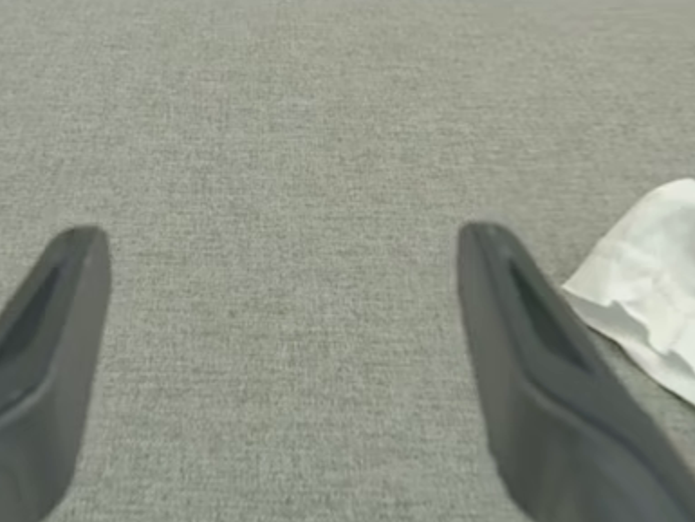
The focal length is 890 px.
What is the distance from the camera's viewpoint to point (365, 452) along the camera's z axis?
198 millimetres

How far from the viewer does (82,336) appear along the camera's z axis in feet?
0.287

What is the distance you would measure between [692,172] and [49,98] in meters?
0.208

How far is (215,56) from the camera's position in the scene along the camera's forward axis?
0.317 meters

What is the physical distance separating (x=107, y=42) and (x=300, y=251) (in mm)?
139

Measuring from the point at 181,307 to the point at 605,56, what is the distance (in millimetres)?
203

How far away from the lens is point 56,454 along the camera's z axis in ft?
0.263

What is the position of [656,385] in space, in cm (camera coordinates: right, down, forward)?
(7.2, 2.9, 22.1)

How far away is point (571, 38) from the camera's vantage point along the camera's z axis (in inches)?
13.96

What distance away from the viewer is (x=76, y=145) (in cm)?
26.9

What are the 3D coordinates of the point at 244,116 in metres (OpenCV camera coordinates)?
(-0.034, -0.048, 0.288)

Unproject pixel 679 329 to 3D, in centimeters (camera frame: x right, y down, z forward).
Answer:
(8.0, 1.6, 22.6)

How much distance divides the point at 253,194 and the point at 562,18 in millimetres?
186

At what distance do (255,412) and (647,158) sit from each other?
157 mm

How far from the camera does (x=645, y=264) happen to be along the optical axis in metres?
0.229

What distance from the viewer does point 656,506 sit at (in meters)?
0.072

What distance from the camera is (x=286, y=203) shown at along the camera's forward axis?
0.255 meters

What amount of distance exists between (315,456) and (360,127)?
0.416ft
